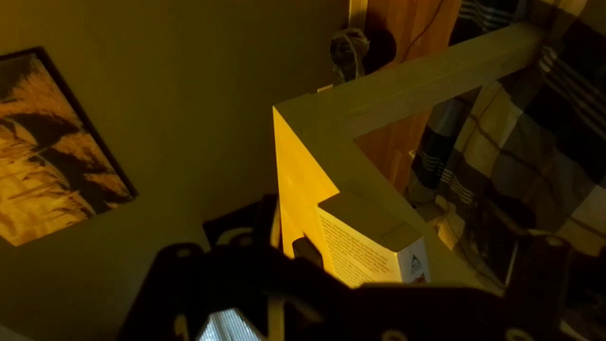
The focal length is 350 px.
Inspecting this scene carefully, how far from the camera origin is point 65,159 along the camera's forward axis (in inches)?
66.37

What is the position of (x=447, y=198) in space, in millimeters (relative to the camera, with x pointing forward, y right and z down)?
(826, 336, 64)

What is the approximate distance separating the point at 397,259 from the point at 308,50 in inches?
76.06

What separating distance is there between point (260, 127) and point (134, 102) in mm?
738

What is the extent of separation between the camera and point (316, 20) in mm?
1896

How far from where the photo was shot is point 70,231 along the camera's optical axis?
6.539 feet

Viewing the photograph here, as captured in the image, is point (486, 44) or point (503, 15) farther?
point (503, 15)

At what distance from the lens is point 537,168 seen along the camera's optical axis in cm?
56.9

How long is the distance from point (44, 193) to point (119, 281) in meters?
0.969

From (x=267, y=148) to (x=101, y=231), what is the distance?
3.720 feet

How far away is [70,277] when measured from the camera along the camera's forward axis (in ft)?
7.246

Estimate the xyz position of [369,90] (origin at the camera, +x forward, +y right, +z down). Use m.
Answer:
(0.432, 0.079, -0.101)

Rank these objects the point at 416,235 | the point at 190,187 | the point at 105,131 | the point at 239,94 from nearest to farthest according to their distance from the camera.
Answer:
the point at 416,235 < the point at 105,131 < the point at 239,94 < the point at 190,187

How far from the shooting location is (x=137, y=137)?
6.014ft

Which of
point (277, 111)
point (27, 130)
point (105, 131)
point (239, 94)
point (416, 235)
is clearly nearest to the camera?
point (416, 235)

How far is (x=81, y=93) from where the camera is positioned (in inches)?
61.58

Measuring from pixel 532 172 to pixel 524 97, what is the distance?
0.126 m

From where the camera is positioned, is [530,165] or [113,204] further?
[113,204]

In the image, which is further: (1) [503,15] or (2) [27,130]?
(2) [27,130]

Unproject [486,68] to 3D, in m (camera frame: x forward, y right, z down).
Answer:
(0.499, 0.259, -0.147)

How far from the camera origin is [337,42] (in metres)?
1.862

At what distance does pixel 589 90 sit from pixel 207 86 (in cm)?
168.3

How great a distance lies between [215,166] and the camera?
2.216 metres
